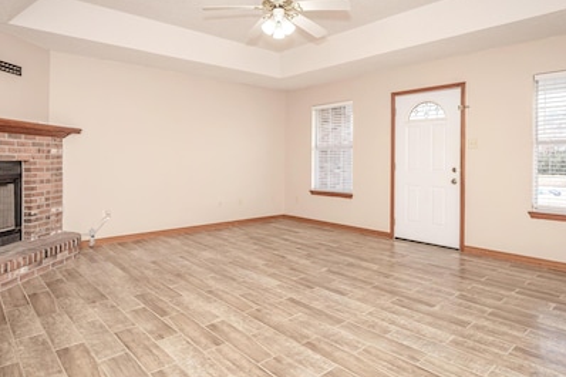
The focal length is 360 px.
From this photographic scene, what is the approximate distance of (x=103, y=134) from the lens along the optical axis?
15.9ft

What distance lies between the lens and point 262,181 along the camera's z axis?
674cm

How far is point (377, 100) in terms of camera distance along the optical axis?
5.41m

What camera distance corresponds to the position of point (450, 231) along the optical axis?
4.66 metres

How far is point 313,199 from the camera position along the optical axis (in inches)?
257

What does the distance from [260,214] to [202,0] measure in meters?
3.89

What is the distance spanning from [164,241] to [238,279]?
2065 mm

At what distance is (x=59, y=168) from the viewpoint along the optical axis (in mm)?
4468

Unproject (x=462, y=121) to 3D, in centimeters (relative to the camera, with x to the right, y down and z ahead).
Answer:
(230, -86, 446)

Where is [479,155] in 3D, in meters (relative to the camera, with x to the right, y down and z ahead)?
(2.44, -0.41, 4.31)

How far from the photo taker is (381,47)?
4330 mm

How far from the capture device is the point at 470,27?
3.55 meters

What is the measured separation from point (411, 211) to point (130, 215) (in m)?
4.00

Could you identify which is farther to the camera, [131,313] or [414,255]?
[414,255]

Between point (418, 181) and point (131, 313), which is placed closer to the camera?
point (131, 313)

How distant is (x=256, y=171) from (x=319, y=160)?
46.2 inches

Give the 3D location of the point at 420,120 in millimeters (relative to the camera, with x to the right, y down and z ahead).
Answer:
(1945, -967, 4944)

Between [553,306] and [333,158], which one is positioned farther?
[333,158]

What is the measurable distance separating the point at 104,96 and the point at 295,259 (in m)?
3.32

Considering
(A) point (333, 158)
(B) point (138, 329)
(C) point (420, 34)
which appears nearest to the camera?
(B) point (138, 329)

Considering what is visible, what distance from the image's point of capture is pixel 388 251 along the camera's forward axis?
457cm

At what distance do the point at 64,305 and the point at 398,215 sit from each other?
4.19 meters

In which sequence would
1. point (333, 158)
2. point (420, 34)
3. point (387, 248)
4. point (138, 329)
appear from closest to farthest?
point (138, 329)
point (420, 34)
point (387, 248)
point (333, 158)
